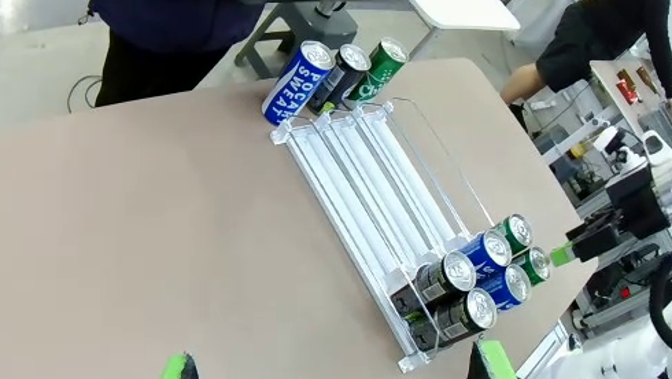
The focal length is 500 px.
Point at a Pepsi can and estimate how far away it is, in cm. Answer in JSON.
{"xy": [487, 253], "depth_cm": 59.5}
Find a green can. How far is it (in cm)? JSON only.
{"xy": [390, 55], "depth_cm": 71.7}
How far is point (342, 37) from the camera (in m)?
1.805
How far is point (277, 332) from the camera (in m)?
0.573
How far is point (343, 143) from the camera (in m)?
0.761
